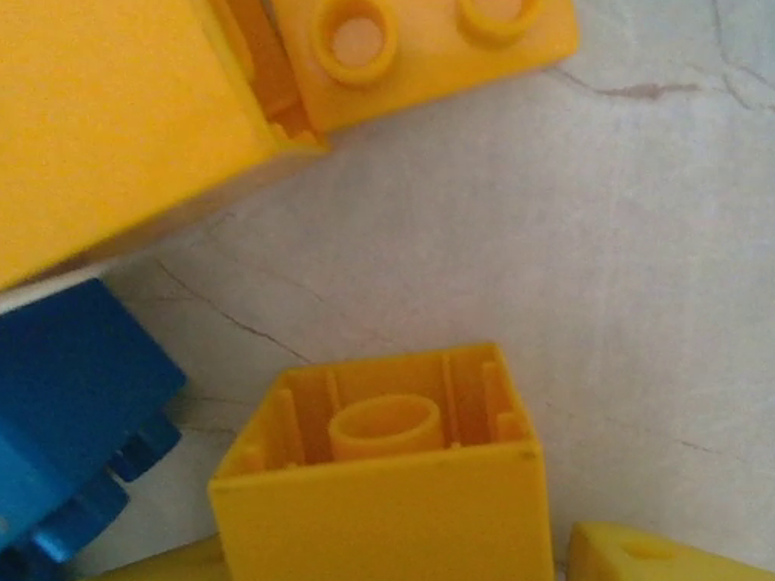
- If a tracker's offset is estimated x minus true x (rightward positive), and it put the estimate on the studded yellow brick at (408, 23) when the truth was the blue brick at (23, 400), is the offset negative or positive?
- Positive.
- Suppose the robot spins its wrist half a turn around the camera's viewing axis. Would the studded yellow brick at (408, 23) then appear left or right of the blue brick at (23, 400)?
- Left.
